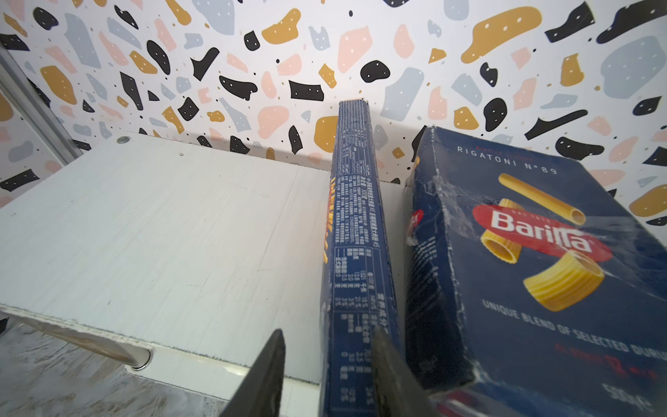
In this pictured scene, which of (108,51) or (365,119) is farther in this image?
(108,51)

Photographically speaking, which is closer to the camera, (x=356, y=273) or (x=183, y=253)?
(x=356, y=273)

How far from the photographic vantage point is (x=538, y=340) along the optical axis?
0.329 ft

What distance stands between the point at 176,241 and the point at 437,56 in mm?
338

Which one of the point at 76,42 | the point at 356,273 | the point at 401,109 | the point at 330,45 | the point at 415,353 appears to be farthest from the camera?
the point at 76,42

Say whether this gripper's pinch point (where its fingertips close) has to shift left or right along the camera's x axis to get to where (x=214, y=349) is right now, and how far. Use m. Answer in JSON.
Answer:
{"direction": "left", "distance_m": 0.071}

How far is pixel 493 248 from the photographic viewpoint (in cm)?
13.5

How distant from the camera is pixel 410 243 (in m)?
0.161

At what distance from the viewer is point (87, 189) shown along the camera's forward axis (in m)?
0.226

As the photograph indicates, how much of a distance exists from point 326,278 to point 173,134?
1.534 feet

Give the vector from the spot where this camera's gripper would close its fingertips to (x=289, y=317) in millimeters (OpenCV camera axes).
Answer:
(-26, 22, 70)

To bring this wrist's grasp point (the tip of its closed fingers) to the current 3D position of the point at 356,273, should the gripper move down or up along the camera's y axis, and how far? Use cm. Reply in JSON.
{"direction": "up", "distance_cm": 2.0}

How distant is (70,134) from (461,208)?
743mm

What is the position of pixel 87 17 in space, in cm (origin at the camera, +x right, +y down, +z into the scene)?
(-34.9, -25.6, 34.0)

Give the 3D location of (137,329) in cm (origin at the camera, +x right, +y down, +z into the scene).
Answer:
(-12.4, 7.5, 15.2)

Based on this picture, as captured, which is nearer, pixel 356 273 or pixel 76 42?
pixel 356 273

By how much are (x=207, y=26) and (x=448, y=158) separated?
1.148ft

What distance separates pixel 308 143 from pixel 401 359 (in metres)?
0.360

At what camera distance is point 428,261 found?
13.5 centimetres

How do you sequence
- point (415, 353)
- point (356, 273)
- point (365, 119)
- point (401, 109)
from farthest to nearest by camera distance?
point (401, 109) > point (365, 119) > point (415, 353) > point (356, 273)

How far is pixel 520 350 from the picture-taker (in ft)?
0.315

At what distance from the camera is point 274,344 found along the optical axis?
8.1 cm

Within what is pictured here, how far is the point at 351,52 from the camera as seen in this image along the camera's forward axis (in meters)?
0.301

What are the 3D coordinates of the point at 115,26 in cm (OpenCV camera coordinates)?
(-30.9, -24.5, 34.0)

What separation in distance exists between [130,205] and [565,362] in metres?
0.312

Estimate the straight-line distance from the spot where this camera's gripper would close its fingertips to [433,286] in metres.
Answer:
0.066

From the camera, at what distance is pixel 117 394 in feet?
1.298
